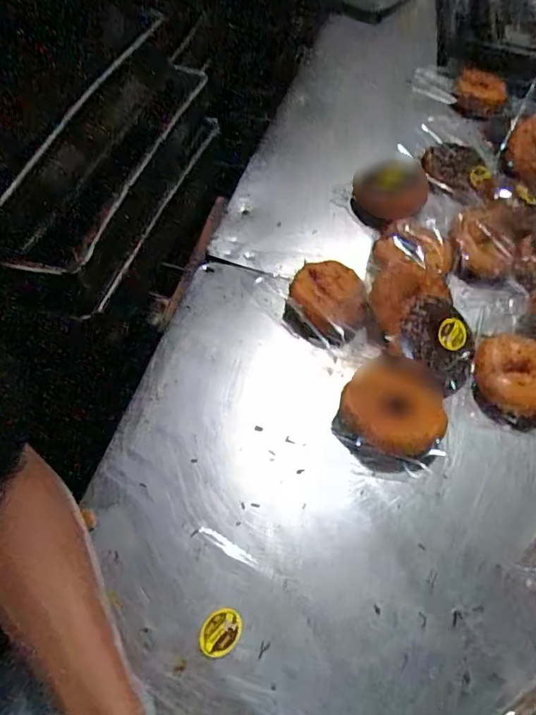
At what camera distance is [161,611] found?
47.3 cm

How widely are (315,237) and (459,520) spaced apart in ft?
1.321

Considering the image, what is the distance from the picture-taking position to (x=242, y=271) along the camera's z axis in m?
0.701

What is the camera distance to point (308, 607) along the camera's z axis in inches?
19.31

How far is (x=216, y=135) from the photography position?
0.757 m

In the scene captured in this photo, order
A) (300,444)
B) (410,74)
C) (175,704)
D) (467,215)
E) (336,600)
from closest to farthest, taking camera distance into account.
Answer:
1. (175,704)
2. (336,600)
3. (300,444)
4. (467,215)
5. (410,74)

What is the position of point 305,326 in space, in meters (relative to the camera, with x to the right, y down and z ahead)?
(0.045, -0.036, 0.651)

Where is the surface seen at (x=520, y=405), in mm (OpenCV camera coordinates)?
(276, 53, 600)

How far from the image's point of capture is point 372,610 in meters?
0.495

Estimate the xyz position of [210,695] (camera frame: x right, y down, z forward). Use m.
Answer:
(-0.046, 0.274, 0.444)

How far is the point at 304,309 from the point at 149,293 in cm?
19.0

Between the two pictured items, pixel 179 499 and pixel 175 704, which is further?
pixel 179 499

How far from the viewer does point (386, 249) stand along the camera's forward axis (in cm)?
69.3

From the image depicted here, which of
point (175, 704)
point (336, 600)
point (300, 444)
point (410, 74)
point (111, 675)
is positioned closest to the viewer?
point (111, 675)

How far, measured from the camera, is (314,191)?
30.30 inches

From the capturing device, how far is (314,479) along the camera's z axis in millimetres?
546

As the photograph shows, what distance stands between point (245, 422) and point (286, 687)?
0.243 metres

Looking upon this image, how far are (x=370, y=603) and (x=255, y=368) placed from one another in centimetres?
26.8

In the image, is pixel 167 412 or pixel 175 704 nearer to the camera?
pixel 175 704

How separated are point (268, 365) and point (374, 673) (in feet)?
1.040

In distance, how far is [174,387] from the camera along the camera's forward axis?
599 millimetres

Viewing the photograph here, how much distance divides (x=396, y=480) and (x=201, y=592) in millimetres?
217

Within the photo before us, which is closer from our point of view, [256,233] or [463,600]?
[463,600]
